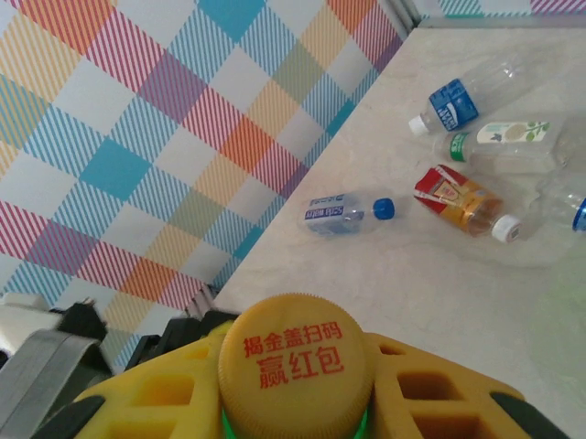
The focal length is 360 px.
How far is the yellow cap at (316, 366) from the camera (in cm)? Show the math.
True size ≈ 3.0 cm
Edge pixels: (218, 366), (371, 366)
Size in the image = 371 - 218 = 153 px
Distance = focal length × true size / size in the image = 360 × 3.0 / 153 = 7.1 cm
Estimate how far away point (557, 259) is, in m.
0.384
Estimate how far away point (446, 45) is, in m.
0.640
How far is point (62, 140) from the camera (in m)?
0.570
